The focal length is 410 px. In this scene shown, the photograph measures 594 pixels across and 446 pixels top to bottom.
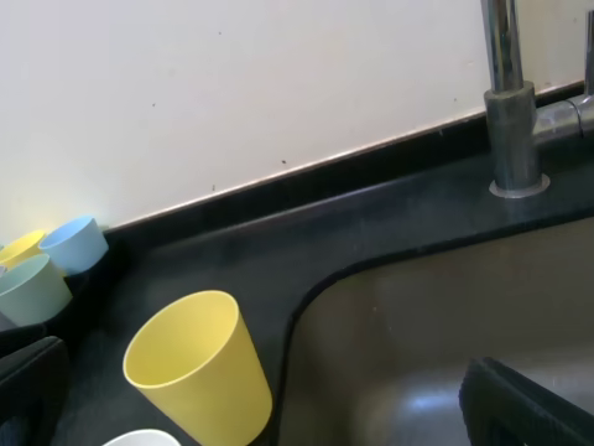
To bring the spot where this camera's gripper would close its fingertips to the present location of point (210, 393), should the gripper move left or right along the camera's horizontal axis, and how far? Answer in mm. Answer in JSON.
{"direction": "left", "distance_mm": 40}

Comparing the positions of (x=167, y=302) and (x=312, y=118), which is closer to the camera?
(x=167, y=302)

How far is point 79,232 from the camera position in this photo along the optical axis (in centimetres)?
48.3

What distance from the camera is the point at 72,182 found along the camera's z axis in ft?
1.748

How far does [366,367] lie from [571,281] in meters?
0.186

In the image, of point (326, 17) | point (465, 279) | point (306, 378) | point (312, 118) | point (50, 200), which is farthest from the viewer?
point (50, 200)

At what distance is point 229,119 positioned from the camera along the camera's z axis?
1.563ft

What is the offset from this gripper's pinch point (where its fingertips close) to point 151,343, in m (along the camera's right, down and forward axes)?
(-0.086, 0.042, 0.156)

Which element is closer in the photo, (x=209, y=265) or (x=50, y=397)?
(x=50, y=397)

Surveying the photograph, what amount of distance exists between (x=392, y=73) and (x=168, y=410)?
1.262 feet

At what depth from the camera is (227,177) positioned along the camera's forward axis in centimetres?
51.1

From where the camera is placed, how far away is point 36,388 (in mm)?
79

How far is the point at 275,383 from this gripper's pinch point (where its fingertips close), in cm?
20.6

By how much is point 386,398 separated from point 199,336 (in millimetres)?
207

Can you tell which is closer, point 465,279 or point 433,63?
point 465,279

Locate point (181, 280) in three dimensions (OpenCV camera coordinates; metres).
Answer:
(-0.133, 0.066, 0.457)

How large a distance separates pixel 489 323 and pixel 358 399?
137mm

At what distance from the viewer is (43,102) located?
485 millimetres

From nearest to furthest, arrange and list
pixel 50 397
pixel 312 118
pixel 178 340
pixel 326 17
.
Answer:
pixel 50 397 → pixel 178 340 → pixel 326 17 → pixel 312 118

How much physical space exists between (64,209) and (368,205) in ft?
1.385

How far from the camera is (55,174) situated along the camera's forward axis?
529 millimetres

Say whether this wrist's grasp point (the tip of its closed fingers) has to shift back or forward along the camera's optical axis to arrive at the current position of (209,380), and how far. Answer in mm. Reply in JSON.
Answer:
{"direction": "forward", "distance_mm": 116}

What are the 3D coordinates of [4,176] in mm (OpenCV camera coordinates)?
(-412, -66, 538)

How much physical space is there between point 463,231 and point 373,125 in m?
0.169

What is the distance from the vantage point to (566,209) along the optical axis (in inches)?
13.27

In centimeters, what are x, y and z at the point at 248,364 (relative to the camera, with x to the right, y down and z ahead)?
(-2.9, 8.3, 23.6)

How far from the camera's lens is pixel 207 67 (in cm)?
45.2
